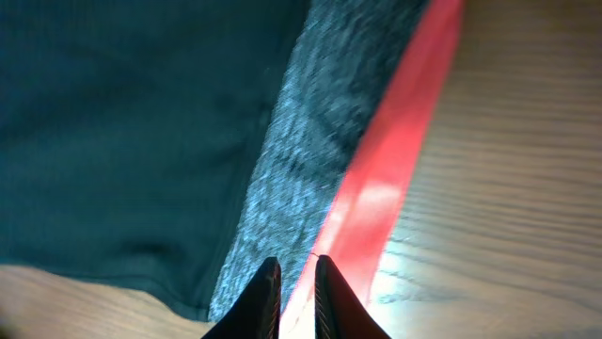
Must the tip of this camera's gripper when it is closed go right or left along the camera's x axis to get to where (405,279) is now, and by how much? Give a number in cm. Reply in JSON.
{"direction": "right", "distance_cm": 6.3}

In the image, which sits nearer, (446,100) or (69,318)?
(446,100)

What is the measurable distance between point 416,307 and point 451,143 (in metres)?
0.103

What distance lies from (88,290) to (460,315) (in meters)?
0.287

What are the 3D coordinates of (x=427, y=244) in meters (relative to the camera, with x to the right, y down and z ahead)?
(0.071, 0.042, 0.167)

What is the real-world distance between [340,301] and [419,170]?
0.349 ft

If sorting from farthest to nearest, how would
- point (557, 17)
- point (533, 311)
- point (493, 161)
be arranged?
point (533, 311), point (493, 161), point (557, 17)

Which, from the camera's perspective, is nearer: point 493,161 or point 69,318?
point 493,161

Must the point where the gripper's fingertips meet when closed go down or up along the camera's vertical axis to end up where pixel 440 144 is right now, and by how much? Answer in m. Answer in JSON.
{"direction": "up", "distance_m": 0.046}

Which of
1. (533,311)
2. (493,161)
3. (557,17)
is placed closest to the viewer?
(557,17)

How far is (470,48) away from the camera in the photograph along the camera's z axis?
5.12 inches

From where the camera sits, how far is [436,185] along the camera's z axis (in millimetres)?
154

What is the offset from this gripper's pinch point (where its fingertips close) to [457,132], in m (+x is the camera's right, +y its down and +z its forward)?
(0.075, -0.052, 0.048)

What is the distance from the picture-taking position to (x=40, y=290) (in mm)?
275

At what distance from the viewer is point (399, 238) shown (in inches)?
6.69

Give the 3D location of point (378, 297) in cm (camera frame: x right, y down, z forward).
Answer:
(4.9, 7.9, 18.7)

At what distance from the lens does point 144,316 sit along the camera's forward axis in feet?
0.828

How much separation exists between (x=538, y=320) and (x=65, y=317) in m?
0.373

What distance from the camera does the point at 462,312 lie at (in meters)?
0.176

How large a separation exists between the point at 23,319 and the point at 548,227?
0.440 m

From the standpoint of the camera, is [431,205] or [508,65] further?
[431,205]

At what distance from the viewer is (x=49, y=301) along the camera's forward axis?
27.9 cm

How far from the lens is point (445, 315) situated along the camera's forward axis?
0.591ft

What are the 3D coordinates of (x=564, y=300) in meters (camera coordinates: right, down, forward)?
(0.140, 0.070, 0.159)

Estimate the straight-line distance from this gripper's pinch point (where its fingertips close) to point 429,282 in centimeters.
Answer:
11.4

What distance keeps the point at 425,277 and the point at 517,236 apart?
52 mm

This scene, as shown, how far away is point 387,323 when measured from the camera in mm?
193
